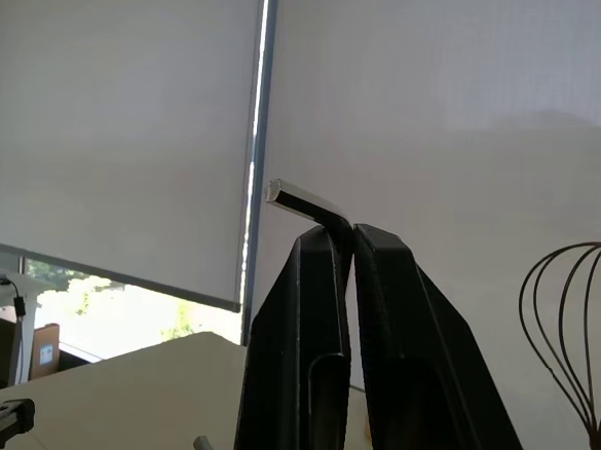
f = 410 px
Q: Distance from the loose hex key seen at [301, 198] to the surface at [372, 104]?
A: 26.5 inches
Q: Which is the far one, the surface at [120, 95] or the loose hex key seen at [301, 198]?
A: The surface at [120, 95]
Q: Tell me which of the surface at [128, 258] and the surface at [478, 37] sits nearer to the lens.
A: The surface at [478, 37]
Q: Judging from the image, how far is the surface at [578, 83] from the surface at [324, 158]?
A: 15.8 inches
Q: Estimate, in the real 3D scene, the distance from the surface at [128, 258] to the surface at [478, 37].
A: 36.8 inches
Q: Say the depth of the surface at [324, 158].
A: 30.3 inches
